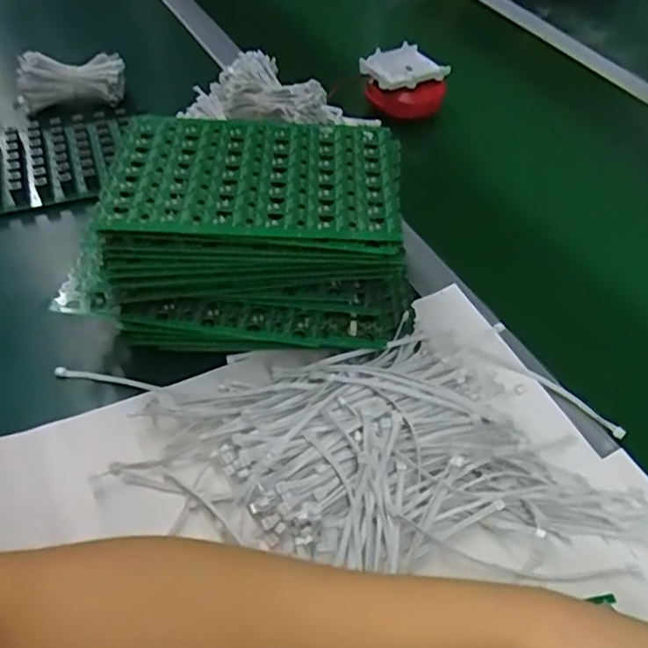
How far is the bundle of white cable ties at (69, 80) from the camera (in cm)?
61.3
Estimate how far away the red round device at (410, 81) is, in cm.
67.1
